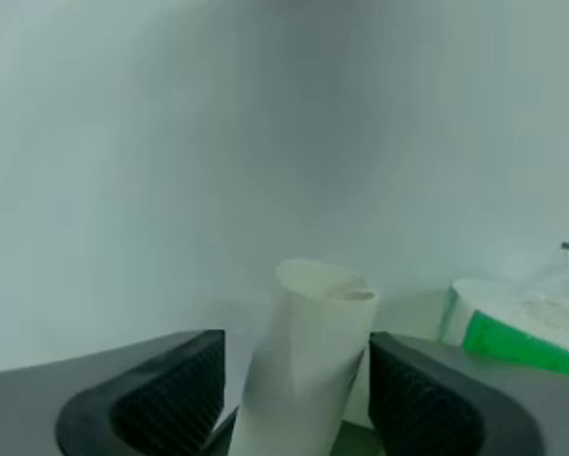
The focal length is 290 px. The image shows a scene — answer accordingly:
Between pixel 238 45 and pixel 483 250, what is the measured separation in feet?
0.64

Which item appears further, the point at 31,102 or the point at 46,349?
the point at 46,349

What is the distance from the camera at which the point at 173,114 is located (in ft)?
0.63

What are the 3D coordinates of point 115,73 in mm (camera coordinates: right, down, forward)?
(-149, -132, 211)

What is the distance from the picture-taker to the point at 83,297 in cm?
25.5

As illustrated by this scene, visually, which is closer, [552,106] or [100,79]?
[552,106]

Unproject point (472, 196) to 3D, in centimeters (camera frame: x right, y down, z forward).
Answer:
(9.6, -1.4, 13.1)

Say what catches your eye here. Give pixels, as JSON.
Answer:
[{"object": "tube", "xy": [299, 378]}]

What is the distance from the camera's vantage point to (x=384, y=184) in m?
0.15

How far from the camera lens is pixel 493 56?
0.381 feet

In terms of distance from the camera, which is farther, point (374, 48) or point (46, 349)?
point (46, 349)

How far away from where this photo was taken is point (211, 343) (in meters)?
0.10

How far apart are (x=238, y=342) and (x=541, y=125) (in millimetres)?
220

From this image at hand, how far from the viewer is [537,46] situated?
0.346ft

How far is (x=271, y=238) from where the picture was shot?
0.568 ft

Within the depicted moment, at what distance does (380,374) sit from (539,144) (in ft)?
0.44

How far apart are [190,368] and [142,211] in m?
0.16

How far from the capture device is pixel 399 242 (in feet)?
0.48
